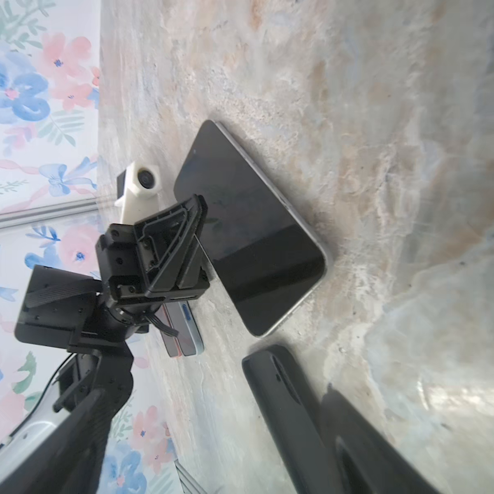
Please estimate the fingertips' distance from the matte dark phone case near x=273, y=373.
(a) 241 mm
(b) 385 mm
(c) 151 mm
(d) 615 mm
(c)
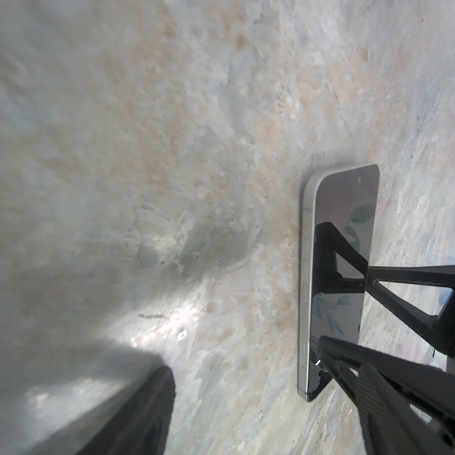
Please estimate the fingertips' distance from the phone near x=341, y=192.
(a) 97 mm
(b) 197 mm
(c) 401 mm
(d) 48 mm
(a)
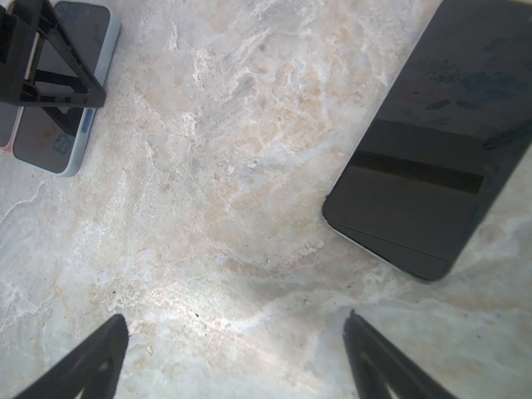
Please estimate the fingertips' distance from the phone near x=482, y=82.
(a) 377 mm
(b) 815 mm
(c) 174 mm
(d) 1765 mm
(c)
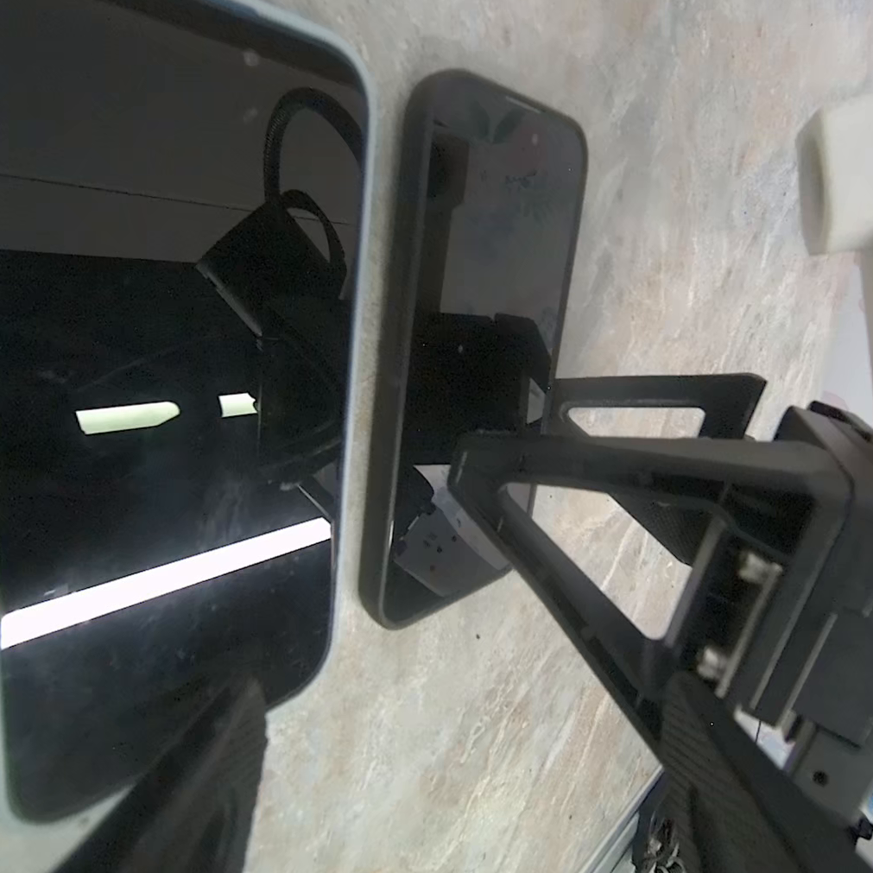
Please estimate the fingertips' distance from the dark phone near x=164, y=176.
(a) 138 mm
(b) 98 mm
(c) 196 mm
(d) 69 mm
(b)
